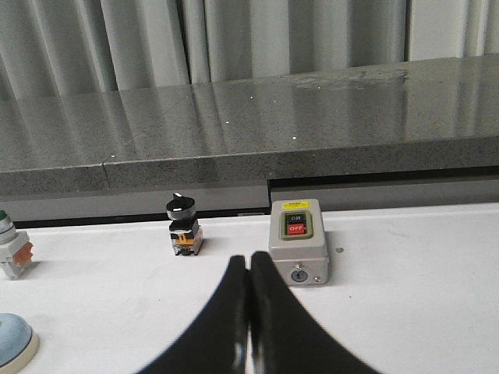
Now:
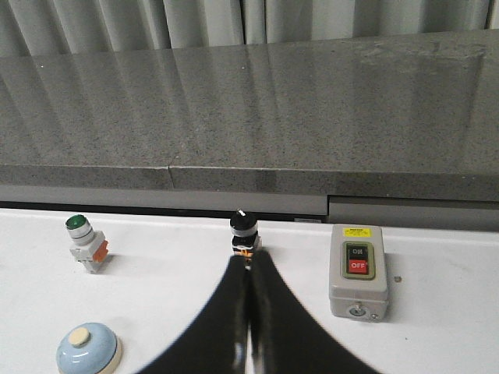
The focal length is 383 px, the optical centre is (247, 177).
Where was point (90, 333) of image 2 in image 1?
[1, 321]
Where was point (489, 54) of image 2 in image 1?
[409, 74]
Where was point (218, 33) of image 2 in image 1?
[164, 76]
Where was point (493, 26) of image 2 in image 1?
[411, 59]
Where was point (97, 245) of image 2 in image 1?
[19, 246]
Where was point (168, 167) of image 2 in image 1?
[102, 164]
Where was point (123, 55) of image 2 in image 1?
[68, 97]
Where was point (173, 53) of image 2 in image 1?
[119, 93]
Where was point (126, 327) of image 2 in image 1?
[46, 323]
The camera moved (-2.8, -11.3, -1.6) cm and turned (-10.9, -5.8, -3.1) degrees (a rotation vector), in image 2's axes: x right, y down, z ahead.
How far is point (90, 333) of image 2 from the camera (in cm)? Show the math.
Same point in image 1: (1, 321)
Lens distortion: small
With the camera's turn undone = (1, 321) rotated by (10.9, 5.8, 3.1) degrees = (58, 226)
Shift in y = 226 - 333 = -107 px
Pixels from centre = 226 - 177 = 49 px
Depth = (focal length × move down - pixels from centre × move ahead) / shift = (383 × (-11.3) - 49 × (-1.6)) / (-107) = (-4327.9 - (-78.4)) / (-107) = -4249.5 / (-107) = 39.7 cm
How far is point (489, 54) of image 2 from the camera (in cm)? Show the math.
Same point in image 1: (409, 74)
Lens distortion: small
With the camera's turn undone = (409, 74) rotated by (10.9, 5.8, 3.1) degrees = (480, -6)
Shift in y = -6 - 54 = -60 px
Pixels from centre = -6 - 177 = -183 px
Depth = (focal length × move down - pixels from centre × move ahead) / shift = (383 × (-11.3) - (-183) × (-1.6)) / (-60) = (-4327.9 - 292.8) / (-60) = -4620.7 / (-60) = 77.0 cm
